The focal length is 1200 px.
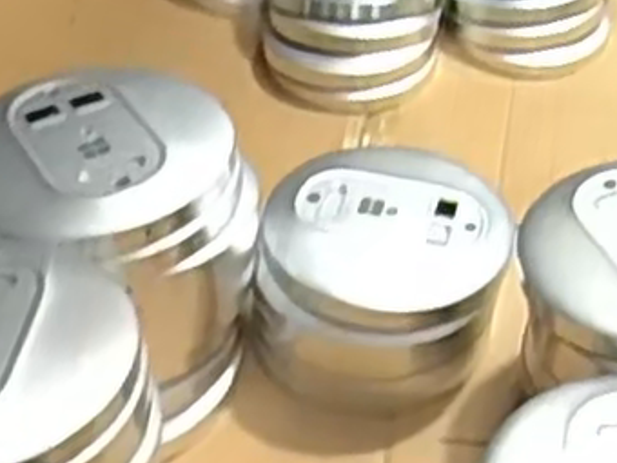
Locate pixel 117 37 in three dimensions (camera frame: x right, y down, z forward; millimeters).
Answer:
(-145, -151, 966)

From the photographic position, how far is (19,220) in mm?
568

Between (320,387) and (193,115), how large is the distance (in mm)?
157

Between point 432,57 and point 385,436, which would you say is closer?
point 385,436

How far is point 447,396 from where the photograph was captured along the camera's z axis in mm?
643

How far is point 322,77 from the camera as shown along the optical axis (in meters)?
0.903

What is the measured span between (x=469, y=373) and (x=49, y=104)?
0.253 metres

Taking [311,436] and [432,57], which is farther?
[432,57]

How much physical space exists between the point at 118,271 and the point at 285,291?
0.095m

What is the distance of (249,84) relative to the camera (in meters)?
0.911

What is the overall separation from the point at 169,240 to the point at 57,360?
0.106 m

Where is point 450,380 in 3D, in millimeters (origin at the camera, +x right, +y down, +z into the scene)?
(75, 79, 644)

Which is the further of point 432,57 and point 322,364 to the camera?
point 432,57

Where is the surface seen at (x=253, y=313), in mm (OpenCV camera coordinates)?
(-27, 42, 654)

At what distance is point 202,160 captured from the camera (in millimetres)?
589

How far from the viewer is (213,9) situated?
97.8cm

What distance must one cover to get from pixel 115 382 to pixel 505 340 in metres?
0.243

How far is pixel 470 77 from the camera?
2.982ft

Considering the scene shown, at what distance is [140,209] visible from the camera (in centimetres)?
56.7

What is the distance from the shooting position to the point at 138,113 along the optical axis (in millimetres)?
606

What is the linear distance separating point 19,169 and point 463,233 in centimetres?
21.8
